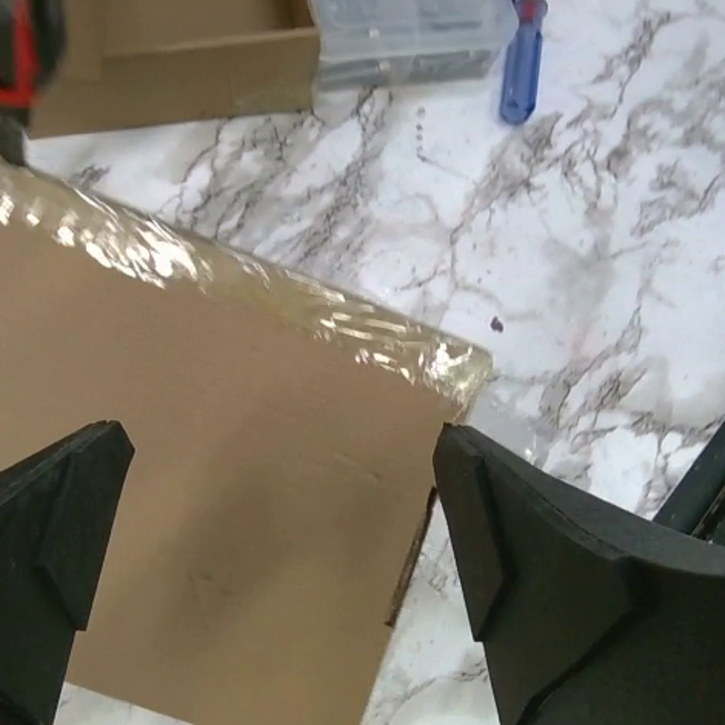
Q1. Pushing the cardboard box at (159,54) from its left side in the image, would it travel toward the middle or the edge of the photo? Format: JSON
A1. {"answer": "the middle"}

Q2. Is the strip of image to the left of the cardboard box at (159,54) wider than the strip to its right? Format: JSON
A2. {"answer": "no"}

